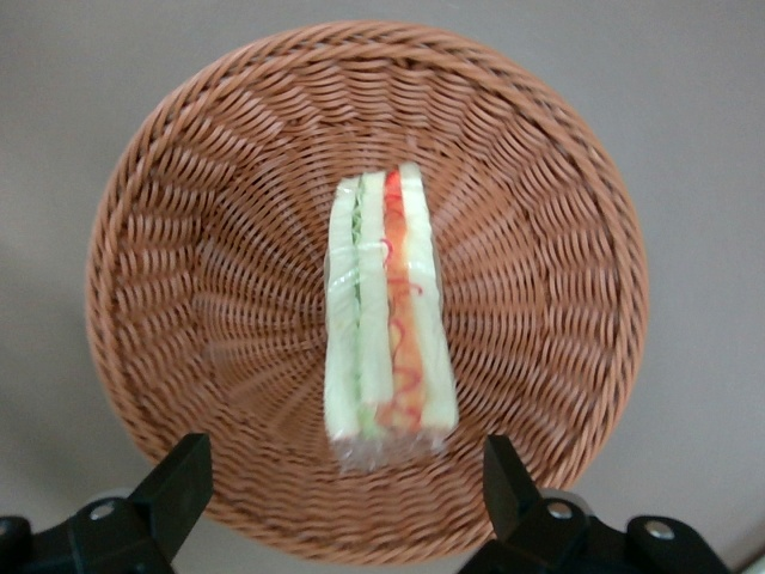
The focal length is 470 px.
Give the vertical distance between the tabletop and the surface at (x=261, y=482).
0.035 m

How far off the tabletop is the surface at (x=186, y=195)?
0.027 m

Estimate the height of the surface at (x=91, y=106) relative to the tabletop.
0.000 m

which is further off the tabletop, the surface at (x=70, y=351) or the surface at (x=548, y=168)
the surface at (x=548, y=168)

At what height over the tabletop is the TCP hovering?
0.136 m

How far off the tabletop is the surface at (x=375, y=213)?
0.052 m

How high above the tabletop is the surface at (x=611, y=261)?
0.045 m

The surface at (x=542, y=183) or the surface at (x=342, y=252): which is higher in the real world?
the surface at (x=342, y=252)

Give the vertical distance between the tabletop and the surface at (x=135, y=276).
0.040 m

